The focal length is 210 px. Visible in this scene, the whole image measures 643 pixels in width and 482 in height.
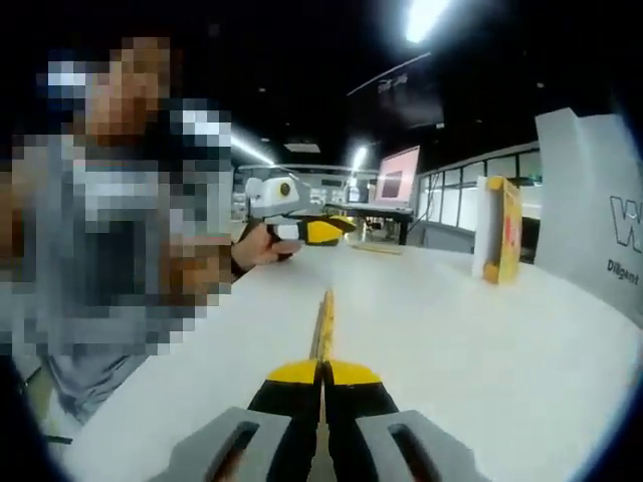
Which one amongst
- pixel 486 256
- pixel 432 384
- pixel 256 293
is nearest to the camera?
pixel 432 384

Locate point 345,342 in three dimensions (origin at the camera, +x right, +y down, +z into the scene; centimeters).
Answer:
(1.8, 7.5, 17.7)

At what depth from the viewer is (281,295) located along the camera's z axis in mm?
265

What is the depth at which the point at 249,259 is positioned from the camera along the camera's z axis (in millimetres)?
378

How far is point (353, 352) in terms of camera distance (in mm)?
163

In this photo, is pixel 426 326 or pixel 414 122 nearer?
pixel 426 326

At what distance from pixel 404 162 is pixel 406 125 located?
0.540ft

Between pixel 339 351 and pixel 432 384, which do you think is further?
pixel 339 351

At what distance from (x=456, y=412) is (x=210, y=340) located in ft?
0.65

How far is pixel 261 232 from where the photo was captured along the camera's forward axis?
0.36 m

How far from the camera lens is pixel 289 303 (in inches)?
9.66

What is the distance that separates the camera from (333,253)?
0.53m

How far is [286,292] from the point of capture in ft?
0.90

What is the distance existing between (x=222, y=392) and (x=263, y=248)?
29.0 cm

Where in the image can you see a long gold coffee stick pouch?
(324, 327)

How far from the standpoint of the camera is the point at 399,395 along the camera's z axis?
115mm

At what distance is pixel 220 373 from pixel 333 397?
9.3 centimetres

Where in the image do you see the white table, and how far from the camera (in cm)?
(452,341), 17.3 cm

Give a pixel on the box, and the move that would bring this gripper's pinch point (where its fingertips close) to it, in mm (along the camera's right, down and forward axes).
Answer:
(499, 229), offset (390, -122, 231)

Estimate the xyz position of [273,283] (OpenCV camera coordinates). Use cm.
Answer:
(-7.4, 3.7, 30.3)
